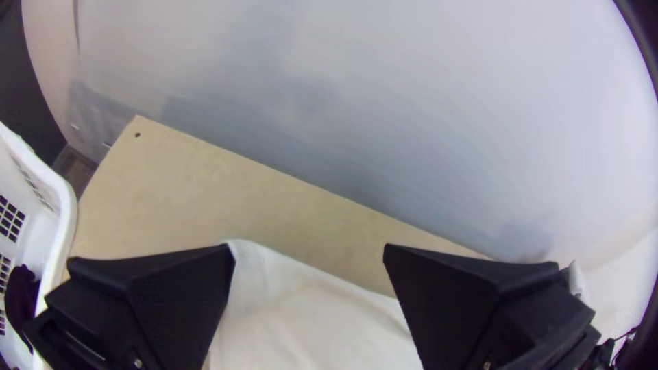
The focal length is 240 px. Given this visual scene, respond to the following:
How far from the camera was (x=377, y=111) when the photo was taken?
0.320 metres

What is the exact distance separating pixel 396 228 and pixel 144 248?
29.7 centimetres

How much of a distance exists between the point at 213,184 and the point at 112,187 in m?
0.120

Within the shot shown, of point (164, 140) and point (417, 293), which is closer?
point (417, 293)

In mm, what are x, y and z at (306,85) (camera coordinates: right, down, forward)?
(-9, -146, 309)

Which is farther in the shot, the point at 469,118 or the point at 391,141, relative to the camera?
the point at 391,141

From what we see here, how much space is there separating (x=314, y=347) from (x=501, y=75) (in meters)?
0.392

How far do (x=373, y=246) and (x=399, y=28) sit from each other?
0.262 m

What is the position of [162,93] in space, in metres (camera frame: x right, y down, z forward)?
(-0.274, -0.176, 0.344)

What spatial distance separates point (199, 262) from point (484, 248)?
2.565ft

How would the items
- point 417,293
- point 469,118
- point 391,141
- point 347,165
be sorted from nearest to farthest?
1. point 417,293
2. point 469,118
3. point 391,141
4. point 347,165

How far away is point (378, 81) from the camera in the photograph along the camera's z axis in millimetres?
281

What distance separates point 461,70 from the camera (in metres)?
0.229

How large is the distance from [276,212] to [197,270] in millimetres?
181

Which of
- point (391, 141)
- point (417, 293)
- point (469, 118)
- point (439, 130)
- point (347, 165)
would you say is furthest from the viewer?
point (347, 165)

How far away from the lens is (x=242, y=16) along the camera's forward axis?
23.1 centimetres

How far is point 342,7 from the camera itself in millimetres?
207

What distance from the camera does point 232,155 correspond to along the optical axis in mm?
258

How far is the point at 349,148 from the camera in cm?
39.1

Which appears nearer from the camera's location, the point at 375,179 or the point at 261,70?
the point at 261,70

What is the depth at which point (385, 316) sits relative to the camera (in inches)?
9.30

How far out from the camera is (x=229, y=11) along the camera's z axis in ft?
0.741

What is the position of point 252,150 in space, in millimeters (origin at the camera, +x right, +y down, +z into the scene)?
(-112, -73, 430)
